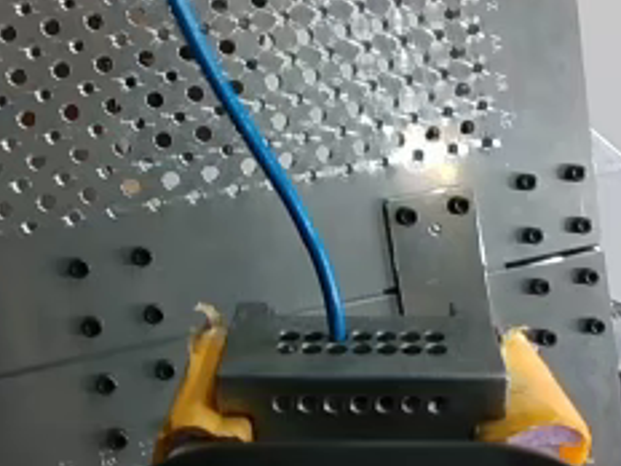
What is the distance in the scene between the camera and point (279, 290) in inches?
16.73

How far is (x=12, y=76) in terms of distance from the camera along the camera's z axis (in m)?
0.392

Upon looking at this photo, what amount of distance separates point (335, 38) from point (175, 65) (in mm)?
82

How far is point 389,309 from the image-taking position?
1.433 ft

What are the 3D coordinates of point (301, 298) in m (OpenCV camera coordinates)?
(-0.005, 0.035, 0.428)

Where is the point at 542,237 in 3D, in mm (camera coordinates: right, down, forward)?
(130, 2, 447)

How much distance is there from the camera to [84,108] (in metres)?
0.397

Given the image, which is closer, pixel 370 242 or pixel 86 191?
pixel 86 191

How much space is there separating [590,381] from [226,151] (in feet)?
0.815

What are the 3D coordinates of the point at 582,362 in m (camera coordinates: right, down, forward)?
(0.158, 0.076, 0.461)

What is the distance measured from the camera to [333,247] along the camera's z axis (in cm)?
42.8

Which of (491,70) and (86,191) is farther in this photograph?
(491,70)

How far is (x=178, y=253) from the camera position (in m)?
0.413

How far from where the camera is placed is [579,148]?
0.447 metres

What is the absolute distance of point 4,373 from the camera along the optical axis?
0.405 meters

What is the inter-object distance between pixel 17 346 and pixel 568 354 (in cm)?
29.9

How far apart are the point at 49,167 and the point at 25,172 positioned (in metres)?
0.011

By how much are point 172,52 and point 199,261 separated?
105 mm

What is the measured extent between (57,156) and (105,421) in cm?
13.6

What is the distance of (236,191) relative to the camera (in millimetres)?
417
